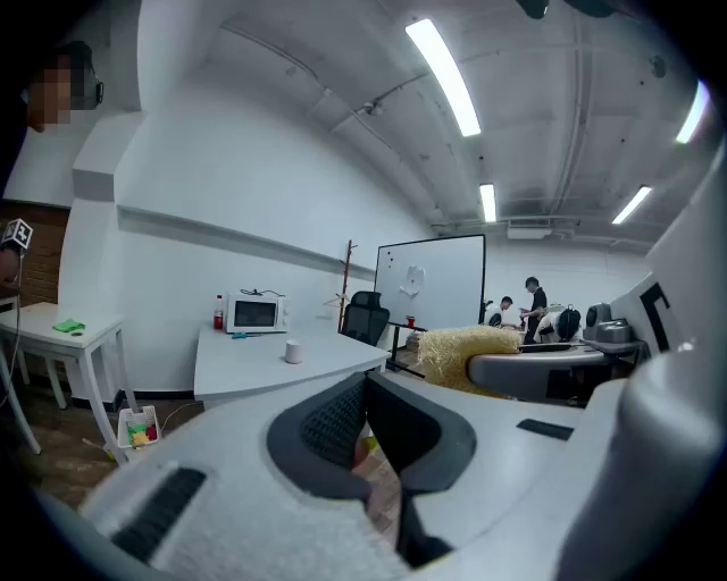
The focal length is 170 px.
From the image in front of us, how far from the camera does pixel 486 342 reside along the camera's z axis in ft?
0.370

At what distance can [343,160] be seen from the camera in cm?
182.5

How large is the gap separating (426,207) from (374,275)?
193.0 centimetres

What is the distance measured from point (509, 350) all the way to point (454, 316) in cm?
138.3

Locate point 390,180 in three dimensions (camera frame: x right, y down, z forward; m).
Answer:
(0.451, -1.806, 2.562)

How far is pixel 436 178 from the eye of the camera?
2518 millimetres

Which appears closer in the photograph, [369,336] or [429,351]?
[429,351]

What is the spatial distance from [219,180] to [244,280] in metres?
0.844

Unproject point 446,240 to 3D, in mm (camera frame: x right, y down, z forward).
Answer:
(760, -446, 1433)

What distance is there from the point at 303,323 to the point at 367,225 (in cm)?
149.5

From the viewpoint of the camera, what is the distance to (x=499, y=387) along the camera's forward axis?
0.090 metres

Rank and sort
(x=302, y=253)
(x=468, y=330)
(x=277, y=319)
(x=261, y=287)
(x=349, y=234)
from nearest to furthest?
(x=468, y=330), (x=277, y=319), (x=261, y=287), (x=302, y=253), (x=349, y=234)

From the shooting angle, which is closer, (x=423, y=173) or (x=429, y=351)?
(x=429, y=351)

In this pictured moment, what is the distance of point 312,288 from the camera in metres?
1.830

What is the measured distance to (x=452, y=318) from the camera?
132.5 cm

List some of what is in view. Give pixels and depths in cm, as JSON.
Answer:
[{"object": "cup", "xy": [294, 352], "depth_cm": 69.6}]

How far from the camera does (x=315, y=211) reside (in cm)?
163.2

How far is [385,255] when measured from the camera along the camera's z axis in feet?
6.370
